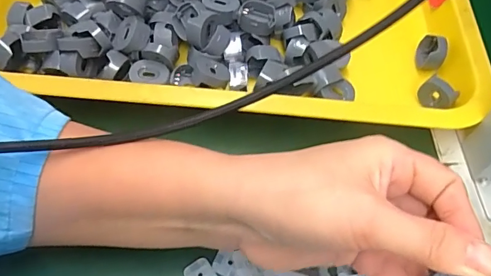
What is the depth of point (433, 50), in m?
0.34
